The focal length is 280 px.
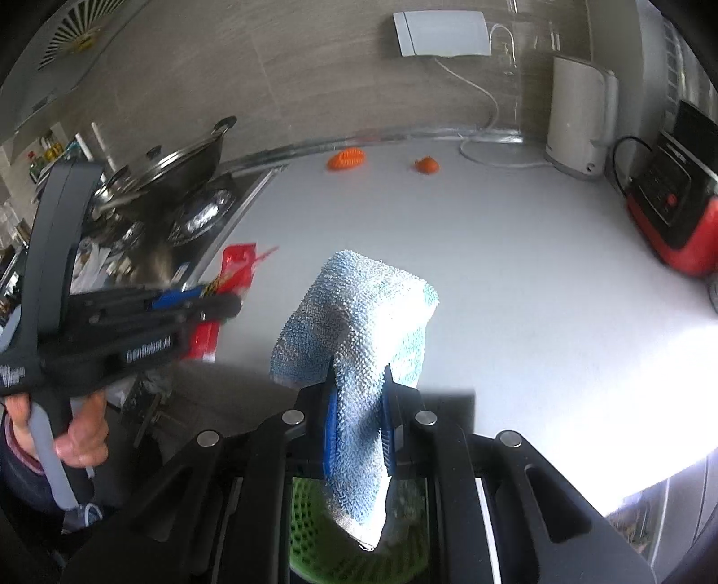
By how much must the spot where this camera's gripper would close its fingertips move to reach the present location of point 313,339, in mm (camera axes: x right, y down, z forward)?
(-23, -16, 5)

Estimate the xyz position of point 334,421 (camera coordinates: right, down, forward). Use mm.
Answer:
(-8, 40, 83)

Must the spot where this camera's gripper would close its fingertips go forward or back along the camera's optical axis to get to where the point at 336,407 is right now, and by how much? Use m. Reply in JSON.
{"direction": "back", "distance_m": 0.039}

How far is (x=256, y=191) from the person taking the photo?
57.4cm

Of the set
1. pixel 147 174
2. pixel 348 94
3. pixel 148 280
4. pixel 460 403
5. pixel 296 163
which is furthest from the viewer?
pixel 296 163

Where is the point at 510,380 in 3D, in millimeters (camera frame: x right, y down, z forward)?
(140, 76, 219)

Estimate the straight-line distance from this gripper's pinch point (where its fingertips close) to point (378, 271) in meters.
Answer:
0.050

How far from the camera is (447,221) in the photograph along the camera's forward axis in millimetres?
371

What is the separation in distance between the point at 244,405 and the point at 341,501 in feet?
0.708

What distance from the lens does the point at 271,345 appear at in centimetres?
30.2

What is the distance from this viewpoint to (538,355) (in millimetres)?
224

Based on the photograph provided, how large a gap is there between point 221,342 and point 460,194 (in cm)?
41.9

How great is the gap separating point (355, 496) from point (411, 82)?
685 millimetres

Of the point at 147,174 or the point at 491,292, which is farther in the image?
the point at 147,174

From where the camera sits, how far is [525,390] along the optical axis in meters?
0.208

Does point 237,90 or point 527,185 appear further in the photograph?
point 237,90

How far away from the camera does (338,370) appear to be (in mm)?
104

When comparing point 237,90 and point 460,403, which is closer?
point 460,403

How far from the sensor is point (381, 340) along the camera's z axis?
0.365 ft

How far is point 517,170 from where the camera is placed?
432mm

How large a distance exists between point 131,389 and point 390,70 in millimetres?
1643

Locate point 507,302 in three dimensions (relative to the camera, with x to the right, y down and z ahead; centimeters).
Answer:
(16.2, 0.5, 27.0)

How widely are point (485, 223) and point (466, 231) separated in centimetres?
3.4

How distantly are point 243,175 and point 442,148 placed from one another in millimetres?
522

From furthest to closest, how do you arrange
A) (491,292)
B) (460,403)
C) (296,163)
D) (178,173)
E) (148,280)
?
(296,163) > (148,280) > (178,173) > (491,292) > (460,403)

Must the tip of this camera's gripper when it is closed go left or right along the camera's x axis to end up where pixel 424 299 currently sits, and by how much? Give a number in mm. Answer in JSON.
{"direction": "right", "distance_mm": 31}

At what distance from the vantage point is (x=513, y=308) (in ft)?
0.862
